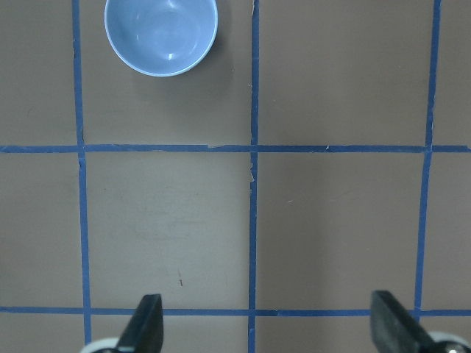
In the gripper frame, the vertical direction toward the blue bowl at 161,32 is up.
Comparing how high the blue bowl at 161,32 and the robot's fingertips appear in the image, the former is higher.
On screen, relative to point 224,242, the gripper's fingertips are lower.
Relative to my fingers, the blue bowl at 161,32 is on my left.
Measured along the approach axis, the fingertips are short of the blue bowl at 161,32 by 32 centimeters.
